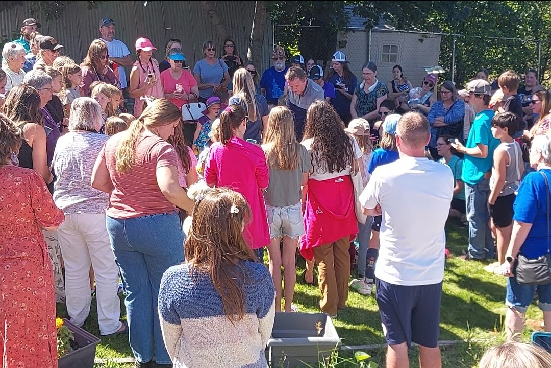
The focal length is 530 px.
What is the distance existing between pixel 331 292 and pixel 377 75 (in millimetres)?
8668

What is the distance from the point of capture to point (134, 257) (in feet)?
11.2

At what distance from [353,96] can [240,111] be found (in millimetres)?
4325

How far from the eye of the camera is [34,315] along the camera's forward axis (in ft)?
9.32

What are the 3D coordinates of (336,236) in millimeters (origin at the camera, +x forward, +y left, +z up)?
(4391, -508, -436)

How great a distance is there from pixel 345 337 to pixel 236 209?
7.91 feet

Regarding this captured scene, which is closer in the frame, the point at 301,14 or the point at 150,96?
the point at 150,96

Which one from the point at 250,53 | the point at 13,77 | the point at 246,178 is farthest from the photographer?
the point at 250,53

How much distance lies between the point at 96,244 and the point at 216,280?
2087 millimetres

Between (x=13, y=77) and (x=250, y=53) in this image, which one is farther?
(x=250, y=53)

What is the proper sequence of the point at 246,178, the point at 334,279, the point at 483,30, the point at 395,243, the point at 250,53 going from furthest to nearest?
the point at 483,30 > the point at 250,53 > the point at 334,279 > the point at 246,178 > the point at 395,243

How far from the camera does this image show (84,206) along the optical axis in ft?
12.7

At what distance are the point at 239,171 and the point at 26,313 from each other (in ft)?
5.32

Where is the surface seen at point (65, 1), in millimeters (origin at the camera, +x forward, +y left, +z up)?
(10344, 4086, 3550)

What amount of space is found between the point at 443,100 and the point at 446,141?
2.28ft

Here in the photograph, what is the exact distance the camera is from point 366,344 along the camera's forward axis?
13.3 feet

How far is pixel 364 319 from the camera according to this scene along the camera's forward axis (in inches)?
179

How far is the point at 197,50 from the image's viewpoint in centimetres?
1137

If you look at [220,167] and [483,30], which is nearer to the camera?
[220,167]

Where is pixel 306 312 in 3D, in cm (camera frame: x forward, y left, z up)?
(412, -24, -99)

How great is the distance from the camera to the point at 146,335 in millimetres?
3584

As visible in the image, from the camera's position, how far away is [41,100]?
4.25 metres

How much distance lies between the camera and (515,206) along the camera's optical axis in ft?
11.5
